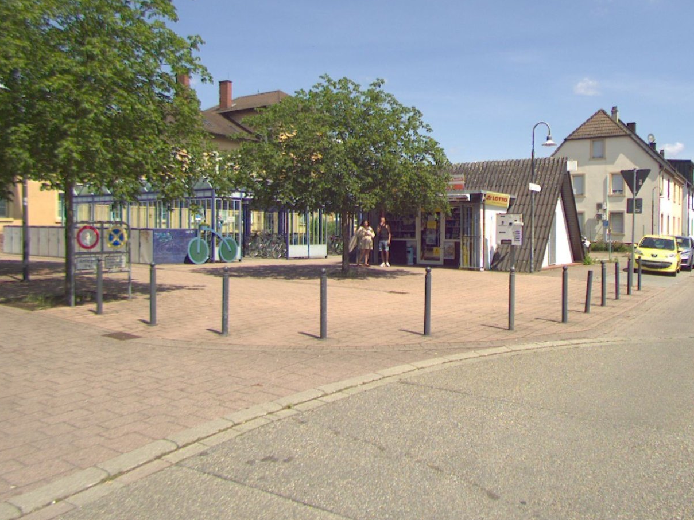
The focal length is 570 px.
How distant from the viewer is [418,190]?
53.1 ft

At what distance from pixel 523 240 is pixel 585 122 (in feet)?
104

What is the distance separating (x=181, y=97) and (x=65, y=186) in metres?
2.74

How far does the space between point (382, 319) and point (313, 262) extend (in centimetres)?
1393

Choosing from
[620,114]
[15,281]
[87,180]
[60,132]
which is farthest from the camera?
[620,114]

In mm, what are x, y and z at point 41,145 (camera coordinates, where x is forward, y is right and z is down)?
(10200, -5253, -1906)

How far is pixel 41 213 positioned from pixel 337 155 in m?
26.5

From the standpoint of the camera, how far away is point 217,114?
5232 centimetres

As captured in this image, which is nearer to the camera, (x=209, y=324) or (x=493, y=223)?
(x=209, y=324)

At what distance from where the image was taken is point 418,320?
871 cm

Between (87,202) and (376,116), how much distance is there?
16.8m

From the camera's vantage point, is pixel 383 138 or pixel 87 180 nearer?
pixel 87 180

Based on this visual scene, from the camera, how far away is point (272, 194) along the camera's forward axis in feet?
56.1

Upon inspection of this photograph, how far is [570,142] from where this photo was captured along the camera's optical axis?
45403 millimetres

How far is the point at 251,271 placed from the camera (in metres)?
18.1

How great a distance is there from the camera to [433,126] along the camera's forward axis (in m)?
17.7

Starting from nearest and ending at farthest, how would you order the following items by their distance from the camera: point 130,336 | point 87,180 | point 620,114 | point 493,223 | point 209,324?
point 130,336 < point 209,324 < point 87,180 < point 493,223 < point 620,114

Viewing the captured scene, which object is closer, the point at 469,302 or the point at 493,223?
the point at 469,302

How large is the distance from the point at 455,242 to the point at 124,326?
14321 millimetres

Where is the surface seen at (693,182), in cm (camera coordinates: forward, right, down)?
(5887, 3754, -812)

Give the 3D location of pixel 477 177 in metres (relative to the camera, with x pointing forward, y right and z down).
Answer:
(22.87, 5.39, -3.24)

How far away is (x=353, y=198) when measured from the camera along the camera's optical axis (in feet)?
52.6

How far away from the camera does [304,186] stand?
1680 cm
